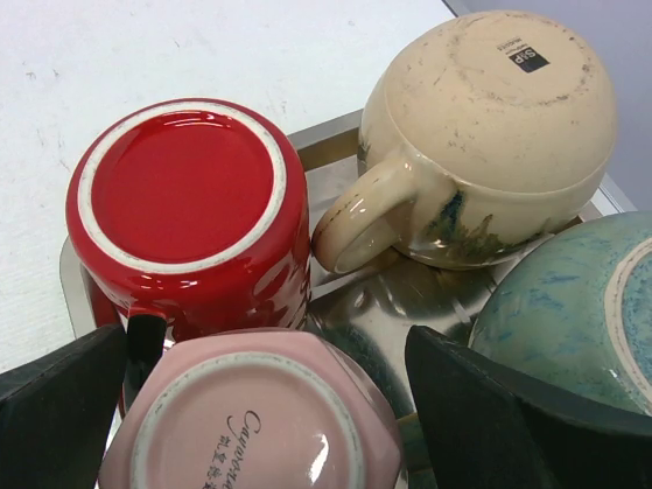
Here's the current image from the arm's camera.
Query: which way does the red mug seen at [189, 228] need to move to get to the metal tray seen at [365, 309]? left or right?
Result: right
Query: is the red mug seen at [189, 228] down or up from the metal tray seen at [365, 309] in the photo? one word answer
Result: up
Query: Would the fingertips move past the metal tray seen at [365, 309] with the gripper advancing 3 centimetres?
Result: no
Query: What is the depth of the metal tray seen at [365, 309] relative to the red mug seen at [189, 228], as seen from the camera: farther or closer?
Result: farther
